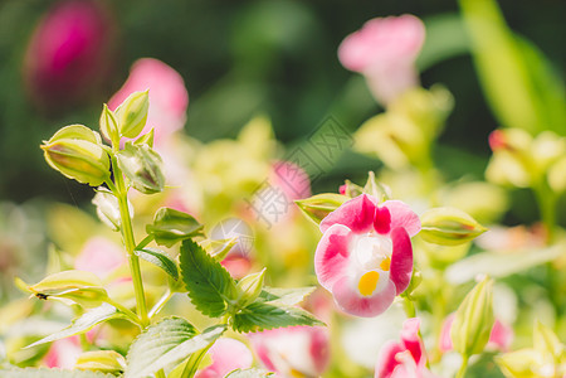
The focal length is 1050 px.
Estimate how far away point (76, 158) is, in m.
0.274
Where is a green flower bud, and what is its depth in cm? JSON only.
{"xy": [71, 287], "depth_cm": 28.5}
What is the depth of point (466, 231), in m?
0.298
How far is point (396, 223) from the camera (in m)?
0.280
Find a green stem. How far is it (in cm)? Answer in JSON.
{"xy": [130, 243], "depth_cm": 27.8}
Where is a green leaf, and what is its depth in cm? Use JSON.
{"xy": [83, 323], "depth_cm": 27.7}
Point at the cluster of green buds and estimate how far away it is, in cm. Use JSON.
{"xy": [99, 158], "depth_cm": 27.7}
